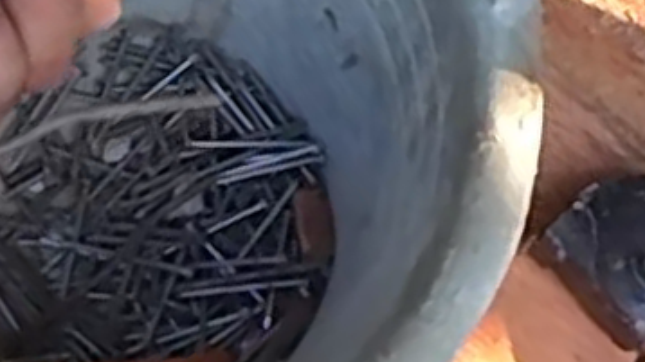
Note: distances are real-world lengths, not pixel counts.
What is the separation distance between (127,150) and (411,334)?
20.2cm

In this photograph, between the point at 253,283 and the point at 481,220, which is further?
the point at 253,283

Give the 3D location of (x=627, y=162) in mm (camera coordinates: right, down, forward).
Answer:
(124, -7, 457)

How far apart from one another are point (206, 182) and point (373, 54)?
0.09 meters

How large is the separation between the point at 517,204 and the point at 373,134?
0.10 m

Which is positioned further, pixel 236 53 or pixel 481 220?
pixel 236 53

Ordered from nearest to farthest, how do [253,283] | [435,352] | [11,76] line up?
[435,352] → [11,76] → [253,283]

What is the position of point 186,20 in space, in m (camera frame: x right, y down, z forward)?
(-0.053, -0.062, 0.444)

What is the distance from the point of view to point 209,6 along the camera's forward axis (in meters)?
0.43

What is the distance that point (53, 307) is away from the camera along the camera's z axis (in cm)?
41.4

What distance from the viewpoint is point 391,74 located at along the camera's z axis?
14.00 inches

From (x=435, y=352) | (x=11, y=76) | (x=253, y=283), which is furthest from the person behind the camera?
(x=253, y=283)

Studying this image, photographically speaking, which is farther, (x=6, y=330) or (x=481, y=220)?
(x=6, y=330)

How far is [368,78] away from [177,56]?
4.13 inches

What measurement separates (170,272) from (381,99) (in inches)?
4.16

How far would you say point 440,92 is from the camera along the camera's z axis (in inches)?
12.59

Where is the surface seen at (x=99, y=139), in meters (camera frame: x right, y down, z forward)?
(-0.086, -0.016, 0.442)

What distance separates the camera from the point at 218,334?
1.347 ft

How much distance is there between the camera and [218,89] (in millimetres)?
444

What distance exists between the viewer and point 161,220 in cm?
41.3

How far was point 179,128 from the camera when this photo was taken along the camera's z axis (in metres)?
0.44

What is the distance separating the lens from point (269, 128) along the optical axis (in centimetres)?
43.5
